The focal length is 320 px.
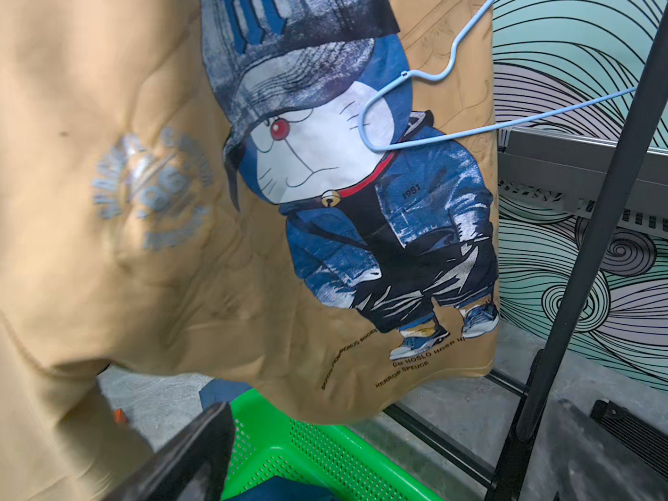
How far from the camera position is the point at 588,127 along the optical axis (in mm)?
442

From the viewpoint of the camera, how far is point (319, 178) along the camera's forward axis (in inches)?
11.00

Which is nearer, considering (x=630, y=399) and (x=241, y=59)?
(x=241, y=59)

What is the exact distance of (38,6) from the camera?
0.120 metres

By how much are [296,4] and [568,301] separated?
0.362 m

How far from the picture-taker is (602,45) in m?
0.391

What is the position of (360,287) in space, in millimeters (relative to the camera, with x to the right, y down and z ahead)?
(31, 36, 339)

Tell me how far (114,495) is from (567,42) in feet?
2.053

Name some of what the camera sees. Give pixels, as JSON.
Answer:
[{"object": "pale blue hanger", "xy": [435, 78]}]

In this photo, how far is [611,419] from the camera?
0.418 meters

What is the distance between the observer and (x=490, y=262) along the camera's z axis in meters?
0.312

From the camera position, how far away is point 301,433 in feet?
1.642

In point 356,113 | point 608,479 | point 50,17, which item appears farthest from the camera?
point 356,113

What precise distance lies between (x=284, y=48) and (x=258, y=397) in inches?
17.17

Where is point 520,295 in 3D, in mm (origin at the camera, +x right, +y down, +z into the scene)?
(413, 93, 648)

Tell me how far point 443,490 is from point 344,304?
1.044 ft

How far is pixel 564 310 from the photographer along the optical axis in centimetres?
32.0

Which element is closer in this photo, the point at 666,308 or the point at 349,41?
the point at 349,41
